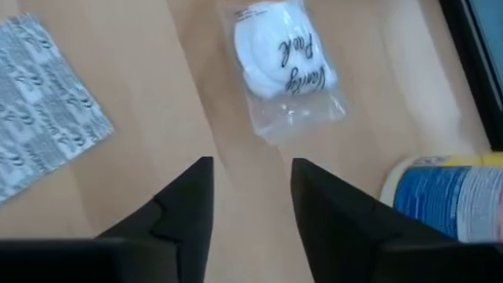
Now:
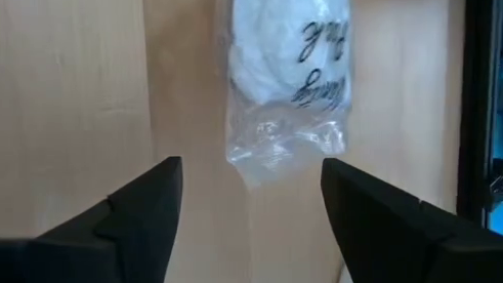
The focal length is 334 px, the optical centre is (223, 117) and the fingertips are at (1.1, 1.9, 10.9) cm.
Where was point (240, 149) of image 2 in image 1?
[262, 126]
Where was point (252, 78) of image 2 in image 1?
[259, 84]
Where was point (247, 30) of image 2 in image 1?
[247, 59]
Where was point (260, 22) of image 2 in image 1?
[253, 52]
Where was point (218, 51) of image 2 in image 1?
[237, 75]
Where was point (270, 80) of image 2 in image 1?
[269, 82]
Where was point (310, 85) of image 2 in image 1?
[294, 78]
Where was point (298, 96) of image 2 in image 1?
[288, 87]
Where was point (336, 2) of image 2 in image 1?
[301, 24]
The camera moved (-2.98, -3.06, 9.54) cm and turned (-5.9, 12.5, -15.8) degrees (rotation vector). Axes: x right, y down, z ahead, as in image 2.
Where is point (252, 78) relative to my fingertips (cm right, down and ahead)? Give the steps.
In image 1: (259, 84)
Lens distortion: small
Corrected for the turn = (259, 84) rotated by (5.9, -12.5, 15.8) degrees = (199, 50)
Shift in x = 199 - 252 = -53 px
Pixels from centre = 199 - 223 = -24 px
Depth = (focal length · move right - pixels from centre · move ahead) / shift = (334 · (-2.98) - (-24) · 9.54) / (-53) = (-995.32 - (-228.96)) / (-53) = -766.36 / (-53) = 14.5 cm
Right of the camera = (x - centre x) · depth / focal length = (252 - 223) · 14.5 / 334 = 1.3 cm
Down from the camera = (y - centre y) · depth / focal length = (78 - 117) · 14.5 / 334 = -1.7 cm
From the fingertips = (right, down, depth) - fingertips = (1.3, -1.7, 14.5) - (1.1, 1.9, 10.9) = (0.2, -3.6, 3.6) cm
Between the fingers? no
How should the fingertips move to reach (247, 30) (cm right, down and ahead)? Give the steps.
In image 1: (247, 59)
Lens distortion: small
Corrected for the turn = (247, 59) rotated by (5.9, -12.5, 15.8) degrees = (195, 22)
Shift in x = 195 - 247 = -52 px
Pixels from centre = 195 - 223 = -28 px
Depth = (focal length · move right - pixels from centre · move ahead) / shift = (334 · (-2.98) - (-28) · 9.54) / (-52) = (-995.32 - (-267.12)) / (-52) = -728.2 / (-52) = 14.0 cm
Right of the camera = (x - centre x) · depth / focal length = (247 - 223) · 14.0 / 334 = 1.0 cm
Down from the camera = (y - centre y) · depth / focal length = (30 - 117) · 14.0 / 334 = -3.6 cm
From the fingertips = (right, down, depth) - fingertips = (1.0, -3.6, 14.0) - (1.1, 1.9, 10.9) = (-0.1, -5.5, 3.1) cm
Between the fingers? no
